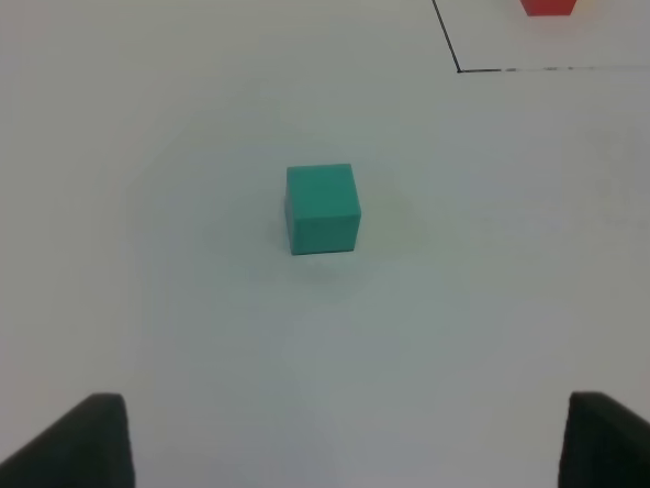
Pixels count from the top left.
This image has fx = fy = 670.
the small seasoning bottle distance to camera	Small seasoning bottle not found
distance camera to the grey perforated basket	Grey perforated basket not found
